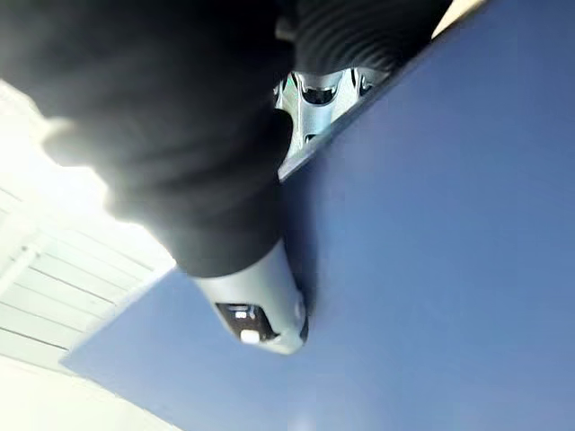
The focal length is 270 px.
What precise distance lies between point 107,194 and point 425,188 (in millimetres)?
87

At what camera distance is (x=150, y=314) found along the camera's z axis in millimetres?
152

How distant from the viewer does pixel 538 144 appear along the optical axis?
0.235ft

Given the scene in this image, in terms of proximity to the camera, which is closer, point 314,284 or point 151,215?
point 151,215

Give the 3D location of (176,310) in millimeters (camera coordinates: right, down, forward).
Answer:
(-55, 45, 144)

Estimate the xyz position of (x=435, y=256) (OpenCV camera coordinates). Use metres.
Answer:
(0.054, 0.011, 0.094)

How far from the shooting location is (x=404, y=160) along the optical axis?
0.268 ft

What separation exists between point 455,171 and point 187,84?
75 mm

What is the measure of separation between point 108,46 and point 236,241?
0.046 meters

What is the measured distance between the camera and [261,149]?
62 millimetres

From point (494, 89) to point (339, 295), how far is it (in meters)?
0.082

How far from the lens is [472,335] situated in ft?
0.328

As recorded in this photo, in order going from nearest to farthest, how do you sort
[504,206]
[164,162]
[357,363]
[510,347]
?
1. [164,162]
2. [504,206]
3. [510,347]
4. [357,363]

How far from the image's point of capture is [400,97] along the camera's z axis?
0.076m

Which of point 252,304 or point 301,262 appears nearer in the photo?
point 252,304

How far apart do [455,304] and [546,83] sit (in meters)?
0.070

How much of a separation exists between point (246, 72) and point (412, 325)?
106 millimetres

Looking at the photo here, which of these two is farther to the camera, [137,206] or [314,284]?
[314,284]

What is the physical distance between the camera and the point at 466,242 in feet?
0.295

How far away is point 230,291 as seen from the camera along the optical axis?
3.11 inches

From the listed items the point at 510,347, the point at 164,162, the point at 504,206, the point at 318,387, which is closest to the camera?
the point at 164,162

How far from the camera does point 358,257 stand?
98 millimetres

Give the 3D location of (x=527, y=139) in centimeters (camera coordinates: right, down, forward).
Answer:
(6.6, -2.3, 7.2)
